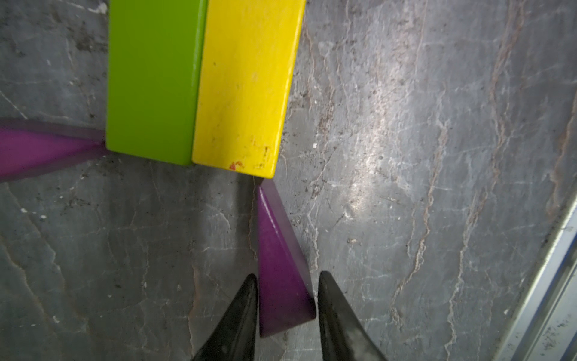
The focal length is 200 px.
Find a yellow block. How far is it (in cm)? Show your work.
Position in the image: (253, 29)
Edge pixels: (200, 74), (289, 89)
Span in pixels = sqrt((289 - 200)^2 + (89 - 74)^2) = 90 px
Real span ≈ 2.8 cm
Depth = focal length * real span / span in pixels = 200 * 2.8 / 90 = 6.2 cm
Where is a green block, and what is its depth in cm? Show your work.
Position in the image: (157, 32)
Edge pixels: (108, 75), (198, 82)
Span in pixels = sqrt((198 - 108)^2 + (82 - 75)^2) = 90 px
Real span ≈ 2.8 cm
Depth = focal length * real span / span in pixels = 200 * 2.8 / 90 = 6.2 cm
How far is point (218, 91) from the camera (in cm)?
6.4
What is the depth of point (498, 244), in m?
0.108
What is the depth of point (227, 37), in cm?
6.2
